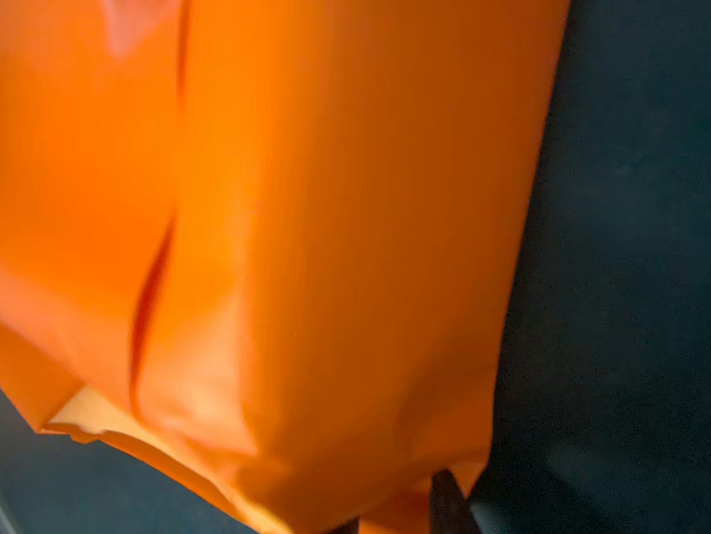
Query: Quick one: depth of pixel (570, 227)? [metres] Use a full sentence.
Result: The estimated depth of pixel (570, 227) from the camera is 0.096 metres.
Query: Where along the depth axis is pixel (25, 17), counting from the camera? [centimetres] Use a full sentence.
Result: Along the camera's viewing axis, pixel (25, 17) is 7.6 centimetres out.
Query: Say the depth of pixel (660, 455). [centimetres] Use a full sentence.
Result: From the lens, pixel (660, 455) is about 8.6 centimetres away.
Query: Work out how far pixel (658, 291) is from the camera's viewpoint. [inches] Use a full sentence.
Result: Measured from the camera, pixel (658, 291) is 3.4 inches away.
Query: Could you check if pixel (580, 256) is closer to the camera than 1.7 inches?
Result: No.
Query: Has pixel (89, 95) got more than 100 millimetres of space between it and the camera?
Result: No.
